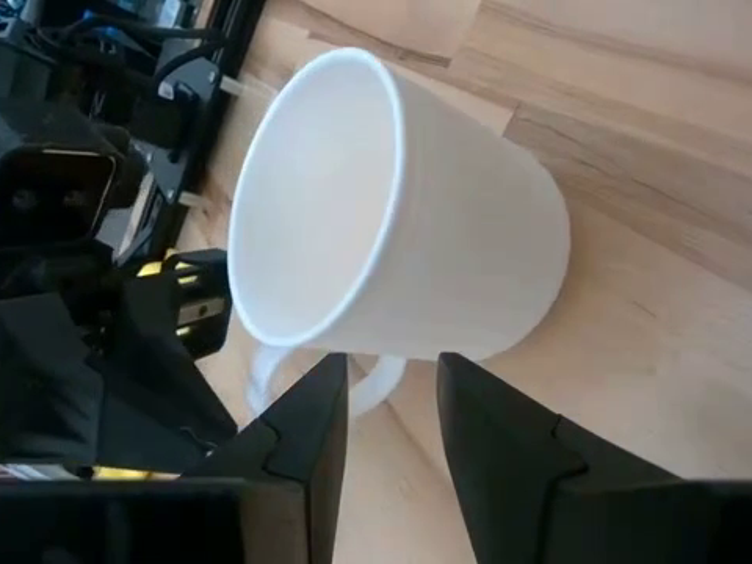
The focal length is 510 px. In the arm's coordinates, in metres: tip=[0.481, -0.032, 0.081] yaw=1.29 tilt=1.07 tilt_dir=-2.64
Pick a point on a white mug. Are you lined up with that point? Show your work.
White mug: pixel (398, 249)
Spot straight below the gripper: (602, 396)
Error right in the picture ≈ -0.001 m
Error up in the picture ≈ 0.028 m
Picture right, in the arm's axes = (cos(yaw), sin(yaw)) = (cos(1.29), sin(1.29)) = (0.277, 0.961)
Picture up, in the arm's axes = (-sin(yaw), cos(yaw)) = (-0.961, 0.277)
Move = error right * picture right + error up * picture up = -0.001 * (0.277, 0.961) + 0.028 * (-0.961, 0.277) = (-0.027, 0.007) m
New position = tip + move = (0.481, -0.032) + (-0.027, 0.007) = (0.454, -0.025) m
Length of the move = sqrt((-0.027)^2 + 0.007^2) = 0.028 m
Lined up (within 0.02 m)? 0.028 >= 0.02, so no
